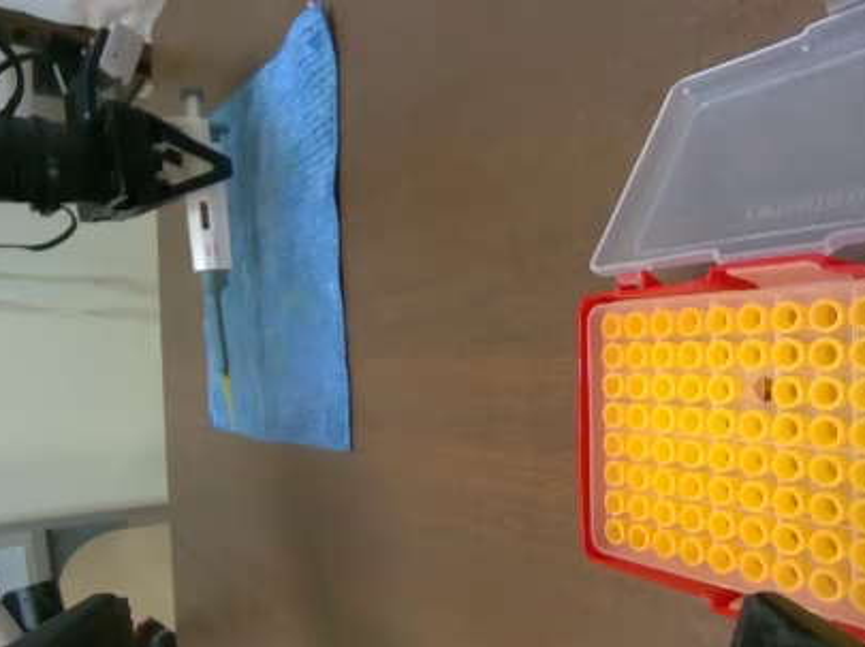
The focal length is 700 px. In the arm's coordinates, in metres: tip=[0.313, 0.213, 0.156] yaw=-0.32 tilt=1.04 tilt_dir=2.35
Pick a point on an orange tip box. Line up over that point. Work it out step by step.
Orange tip box: at (846, 415)
Going straight down, the gripper lands at: (838, 505)
Error right in the picture ≈ 0.000 m
Error up in the picture ≈ 0.021 m
Picture right, in the arm's axes = (cos(yaw), sin(yaw)) = (cos(-0.32), sin(-0.32)) = (0.949, -0.315)
Picture up, in the arm's axes = (-sin(yaw), cos(yaw)) = (0.315, 0.949)
Move = error right · picture right + error up · picture up = 0.000 · (0.949, -0.315) + 0.021 · (0.315, 0.949) = (0.007, 0.020) m
Target = tip + move = (0.313, 0.213) + (0.007, 0.020) = (0.320, 0.233) m
Length of the move = √(0.007² + 0.020²) = 0.021 m
Lined up already (within 0.02 m)? 0.021 ≥ 0.02, so no
